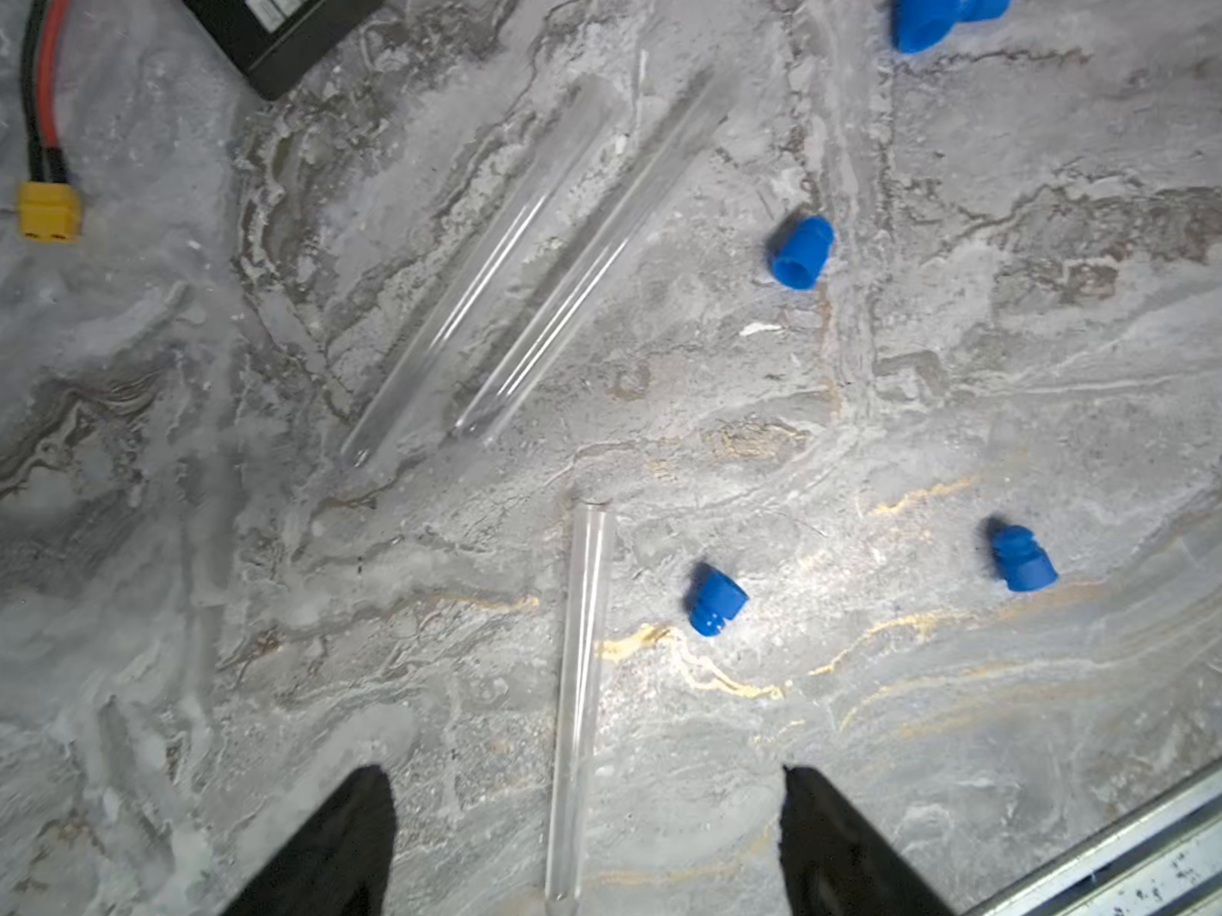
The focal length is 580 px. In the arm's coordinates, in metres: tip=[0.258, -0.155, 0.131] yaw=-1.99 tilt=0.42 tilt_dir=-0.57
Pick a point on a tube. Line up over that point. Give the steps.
Tube: pixel (592, 528)
Going straight down, the gripper lands at: (569, 604)
Gap right in the image ≈ 0.009 m
Gap up in the image ≈ 0.027 m
Image right, in the arm's axes = (cos(yaw), sin(yaw)) = (cos(-1.99), sin(-1.99)) = (-0.407, -0.913)
Image up, in the arm's axes = (-sin(yaw), cos(yaw)) = (0.913, -0.407)
Move = gap right × image right + gap up × image up = 0.009 × (-0.407, -0.913) + 0.027 × (0.913, -0.407) = (0.021, -0.019) m
Target = tip + move = (0.258, -0.155) + (0.021, -0.019) = (0.279, -0.174) m
Length of the move = √(0.021² + (-0.019)²) = 0.028 m
Lined up before moving (within 0.02 m)? 0.028 ≥ 0.02, so no
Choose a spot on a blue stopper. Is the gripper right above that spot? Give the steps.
Blue stopper: pixel (798, 263)
Going straight down, the gripper lands at: (569, 604)
Gap right in the image ≈ 0.081 m
Gap up in the image ≈ 0.116 m
Image right, in the arm's axes = (cos(yaw), sin(yaw)) = (cos(-1.99), sin(-1.99)) = (-0.407, -0.913)
Image up, in the arm's axes = (-sin(yaw), cos(yaw)) = (0.913, -0.407)
Move = gap right × image right + gap up × image up = 0.081 × (-0.407, -0.913) + 0.116 × (0.913, -0.407) = (0.073, -0.121) m
Target = tip + move = (0.258, -0.155) + (0.073, -0.121) = (0.331, -0.276) m
Length of the move = √(0.073² + (-0.121)²) = 0.141 m
Lined up (within 0.02 m)? 0.141 ≥ 0.02, so no
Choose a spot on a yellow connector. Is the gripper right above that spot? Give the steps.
Yellow connector: pixel (46, 202)
Going straight down, the gripper lands at: (569, 604)
Gap right in the image ≈ -0.168 m
Gap up in the image ≈ 0.129 m
Image right, in the arm's axes = (cos(yaw), sin(yaw)) = (cos(-1.99), sin(-1.99)) = (-0.407, -0.913)
Image up, in the arm's axes = (-sin(yaw), cos(yaw)) = (0.913, -0.407)
Move = gap right × image right + gap up × image up = -0.168 × (-0.407, -0.913) + 0.129 × (0.913, -0.407) = (0.186, 0.101) m
Target = tip + move = (0.258, -0.155) + (0.186, 0.101) = (0.444, -0.054) m
Length of the move = √(0.186² + 0.101²) = 0.212 m
Lined up (within 0.02 m)? 0.212 ≥ 0.02, so no
